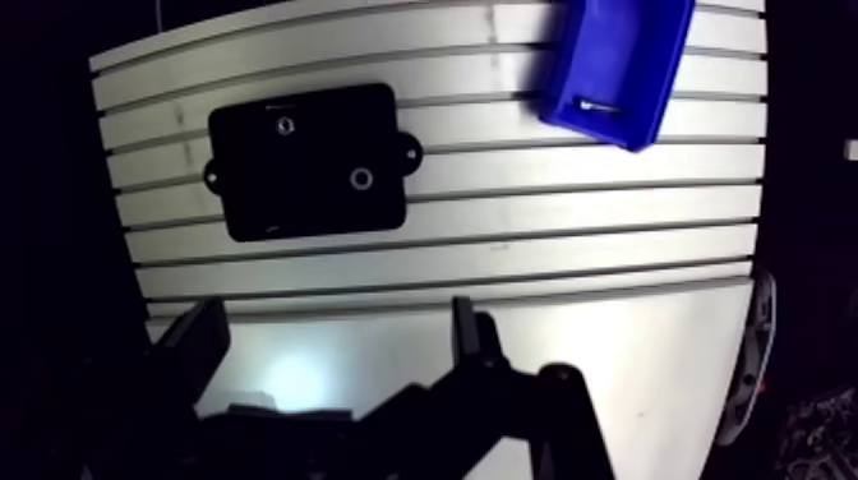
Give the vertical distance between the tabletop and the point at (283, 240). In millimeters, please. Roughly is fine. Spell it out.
Zero millimetres.

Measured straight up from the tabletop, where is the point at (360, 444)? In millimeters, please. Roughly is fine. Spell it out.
Four hundred twenty-nine millimetres.

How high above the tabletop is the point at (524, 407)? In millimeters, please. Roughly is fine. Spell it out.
Three hundred ninety-nine millimetres.

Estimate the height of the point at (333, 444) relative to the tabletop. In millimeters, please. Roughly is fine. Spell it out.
Four hundred thirty millimetres.

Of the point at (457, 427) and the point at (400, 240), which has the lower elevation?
The point at (400, 240).

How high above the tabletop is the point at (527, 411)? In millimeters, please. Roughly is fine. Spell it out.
Three hundred ninety-nine millimetres.

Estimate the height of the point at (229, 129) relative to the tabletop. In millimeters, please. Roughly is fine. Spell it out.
Seventeen millimetres.

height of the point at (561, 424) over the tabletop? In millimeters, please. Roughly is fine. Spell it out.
Four hundred sixteen millimetres.

